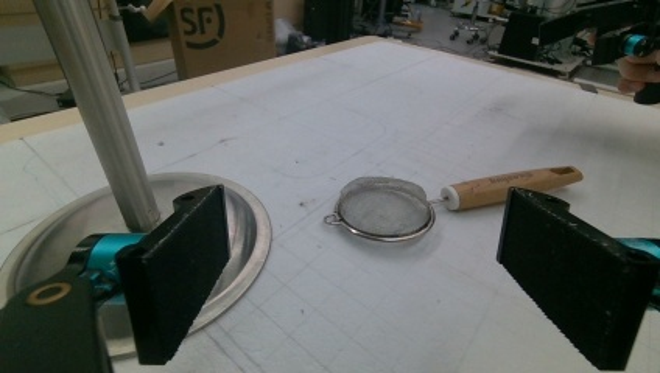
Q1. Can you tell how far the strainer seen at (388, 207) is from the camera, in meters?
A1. 0.253 m

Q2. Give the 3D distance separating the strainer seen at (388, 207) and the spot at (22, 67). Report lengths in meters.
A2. 2.474 m

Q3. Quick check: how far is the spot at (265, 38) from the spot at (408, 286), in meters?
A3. 1.886 m

